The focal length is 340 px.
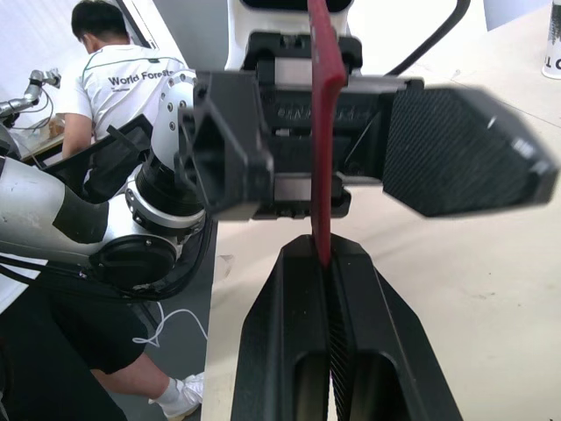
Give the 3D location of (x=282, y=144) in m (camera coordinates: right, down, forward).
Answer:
(0.001, -0.020, 0.106)

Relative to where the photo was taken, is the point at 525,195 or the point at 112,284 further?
the point at 112,284

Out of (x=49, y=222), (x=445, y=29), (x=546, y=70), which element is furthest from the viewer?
(x=546, y=70)

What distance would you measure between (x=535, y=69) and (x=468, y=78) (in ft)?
0.27

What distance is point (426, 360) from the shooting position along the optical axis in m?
0.06

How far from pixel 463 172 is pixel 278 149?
53 mm

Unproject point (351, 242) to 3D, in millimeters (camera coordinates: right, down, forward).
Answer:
(16, 8, 80)

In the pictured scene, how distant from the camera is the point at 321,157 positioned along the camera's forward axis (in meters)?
0.07

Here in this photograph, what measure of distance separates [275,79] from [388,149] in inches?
1.58

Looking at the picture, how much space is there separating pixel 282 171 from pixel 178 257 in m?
0.22

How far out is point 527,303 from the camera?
23.2 cm

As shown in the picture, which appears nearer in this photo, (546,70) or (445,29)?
(445,29)

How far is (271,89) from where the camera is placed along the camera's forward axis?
10.4 centimetres

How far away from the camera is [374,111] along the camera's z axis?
0.10 m

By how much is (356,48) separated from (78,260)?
0.26 meters

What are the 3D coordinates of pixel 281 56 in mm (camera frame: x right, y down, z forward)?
(0, -47, 108)

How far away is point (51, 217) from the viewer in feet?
0.80

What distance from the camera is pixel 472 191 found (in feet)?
0.23

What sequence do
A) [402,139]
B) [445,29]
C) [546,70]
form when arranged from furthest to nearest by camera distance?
[546,70] → [445,29] → [402,139]

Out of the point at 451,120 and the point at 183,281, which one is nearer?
the point at 451,120

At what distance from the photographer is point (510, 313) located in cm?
23.1

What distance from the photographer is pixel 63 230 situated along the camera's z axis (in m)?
0.25

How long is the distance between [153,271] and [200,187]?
229mm
